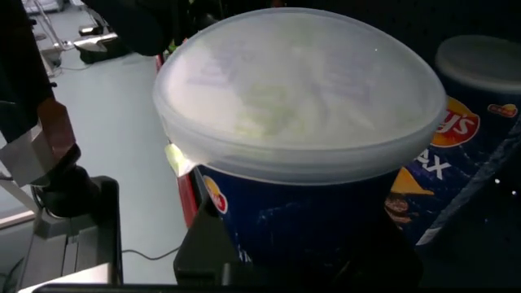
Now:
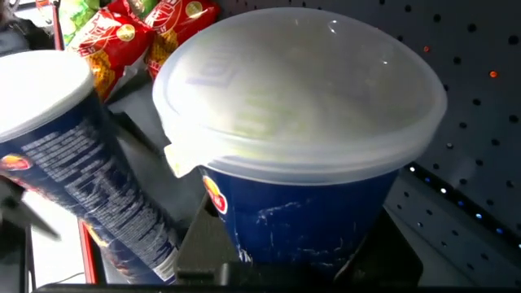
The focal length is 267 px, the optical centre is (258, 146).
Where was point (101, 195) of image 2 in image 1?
hidden
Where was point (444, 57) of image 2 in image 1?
out of view
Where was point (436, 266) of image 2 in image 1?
out of view
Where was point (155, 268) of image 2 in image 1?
hidden
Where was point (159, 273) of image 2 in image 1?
hidden
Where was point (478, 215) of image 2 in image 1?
out of view
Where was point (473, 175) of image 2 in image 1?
out of view
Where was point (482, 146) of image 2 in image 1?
out of view
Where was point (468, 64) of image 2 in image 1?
out of view
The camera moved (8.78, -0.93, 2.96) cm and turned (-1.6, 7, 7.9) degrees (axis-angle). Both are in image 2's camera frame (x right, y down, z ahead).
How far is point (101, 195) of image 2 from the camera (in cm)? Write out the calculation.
In image 1: hidden, so can't triangulate
Depth: about 14.7 cm
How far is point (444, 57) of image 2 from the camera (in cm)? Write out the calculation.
In image 1: out of view, so can't triangulate
Depth: about 20.8 cm
